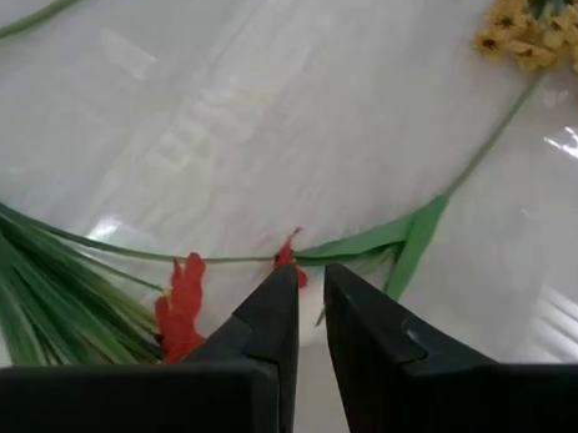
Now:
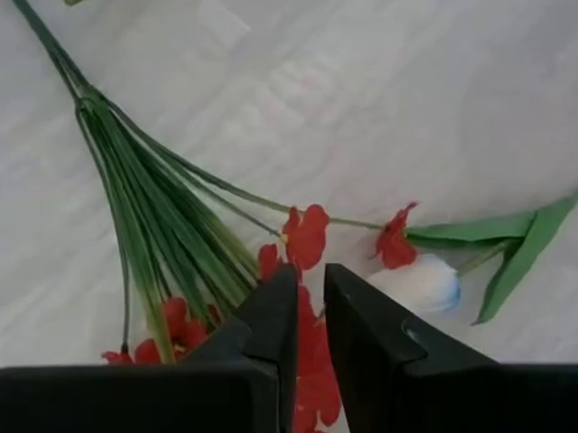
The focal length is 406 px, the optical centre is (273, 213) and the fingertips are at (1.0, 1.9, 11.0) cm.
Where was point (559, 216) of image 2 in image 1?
[436, 214]
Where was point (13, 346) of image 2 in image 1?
out of view
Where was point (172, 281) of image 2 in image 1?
[63, 357]
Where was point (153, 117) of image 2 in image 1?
[25, 190]
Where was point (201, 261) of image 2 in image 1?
[87, 332]
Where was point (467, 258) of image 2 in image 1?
[361, 269]
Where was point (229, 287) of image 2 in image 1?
[119, 355]
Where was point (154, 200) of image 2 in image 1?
[27, 278]
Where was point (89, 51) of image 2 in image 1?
out of view
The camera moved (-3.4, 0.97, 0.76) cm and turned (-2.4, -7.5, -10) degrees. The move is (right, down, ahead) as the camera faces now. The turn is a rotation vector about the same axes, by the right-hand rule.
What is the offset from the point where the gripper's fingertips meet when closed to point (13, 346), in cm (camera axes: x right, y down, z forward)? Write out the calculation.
Same point in image 1: out of view, so can't triangulate
Estimated depth ≈ 18.2 cm
Right of the camera = (x - centre x) · depth / focal length = (13 - 273) · 18.2 / 406 = -11.7 cm
Down from the camera = (y - centre y) · depth / focal length = (346 - 213) · 18.2 / 406 = 6.0 cm
From the fingertips = (right, down, depth) - fingertips = (-11.7, 6.0, 18.2) - (1.0, 1.9, 11.0) = (-12.7, 4.1, 7.2) cm
Between the fingers? no
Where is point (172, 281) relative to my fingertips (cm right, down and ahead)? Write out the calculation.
Same point in image 1: (63, 357)
Lens distortion: small
With the camera's turn undone = (63, 357) rotated by (2.4, 7.5, 10) degrees = (110, 299)
Disparity in x = 110 - 172 = -62 px
Pixels from centre = 110 - 273 = -163 px
Depth = (focal length · move right - pixels from centre · move ahead) / disparity = (406 · (-3.4) - (-163) · 0.76) / (-62) = (-1380.4 - (-123.88)) / (-62) = -1256.52 / (-62) = 20.3 cm
Right of the camera = (x - centre x) · depth / focal length = (172 - 273) · 20.3 / 406 = -5.1 cm
Down from the camera = (y - centre y) · depth / focal length = (281 - 213) · 20.3 / 406 = 3.4 cm
From the fingertips = (right, down, depth) - fingertips = (-5.1, 3.4, 20.3) - (1.0, 1.9, 11.0) = (-6.1, 1.5, 9.3) cm
Between the fingers? no
